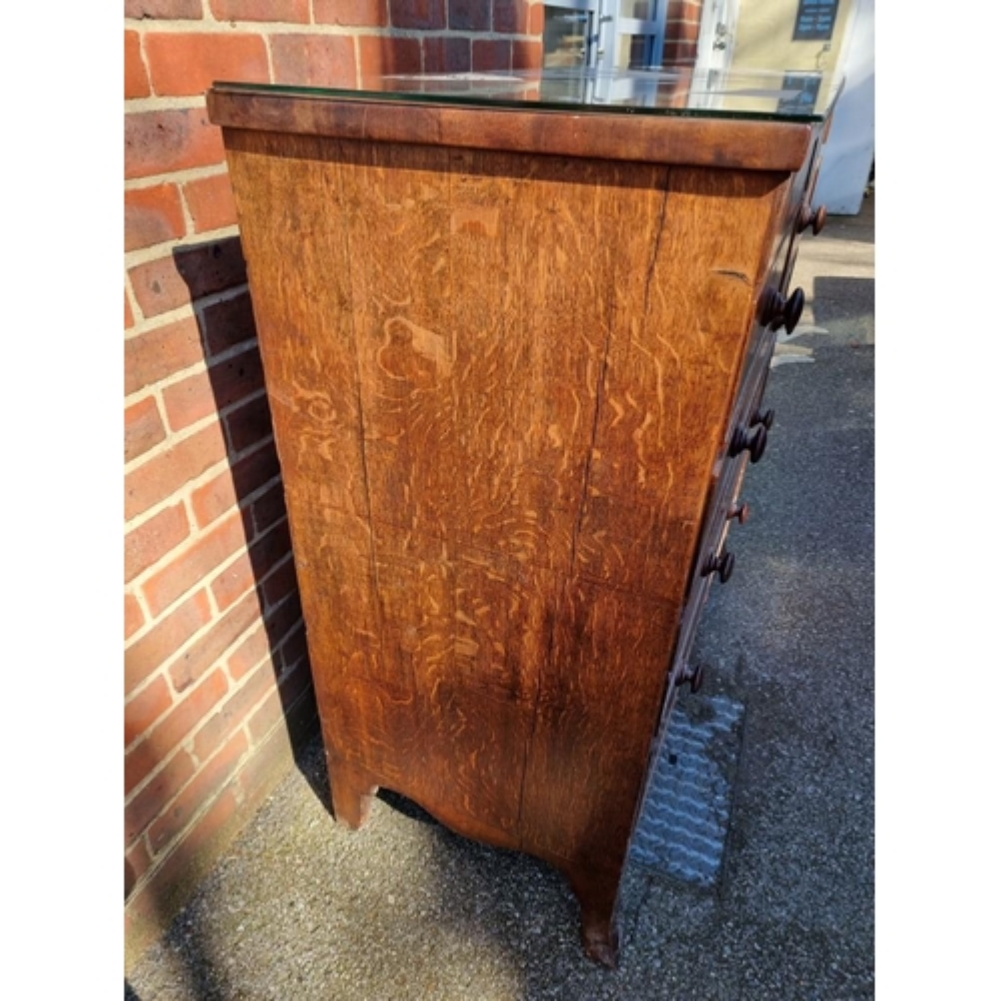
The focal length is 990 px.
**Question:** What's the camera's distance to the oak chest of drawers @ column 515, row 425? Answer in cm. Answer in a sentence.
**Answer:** The distance between the lens and the oak chest of drawers @ column 515, row 425 is 94 centimeters.

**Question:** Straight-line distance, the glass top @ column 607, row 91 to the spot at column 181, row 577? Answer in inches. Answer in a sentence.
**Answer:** The spot at column 181, row 577 lies at a distance from the glass top @ column 607, row 91 of about 29 inches.

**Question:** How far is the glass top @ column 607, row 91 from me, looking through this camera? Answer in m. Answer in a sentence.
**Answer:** Looking through the camera, the glass top @ column 607, row 91 is about 1.01 meters away.

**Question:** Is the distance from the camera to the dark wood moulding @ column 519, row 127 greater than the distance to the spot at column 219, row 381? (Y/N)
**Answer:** N

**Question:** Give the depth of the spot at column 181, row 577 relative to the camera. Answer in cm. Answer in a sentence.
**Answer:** From the lens, the spot at column 181, row 577 is about 122 centimeters away.

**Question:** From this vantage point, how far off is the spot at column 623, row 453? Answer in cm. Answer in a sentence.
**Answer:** The spot at column 623, row 453 has a depth from the camera of 91 centimeters.

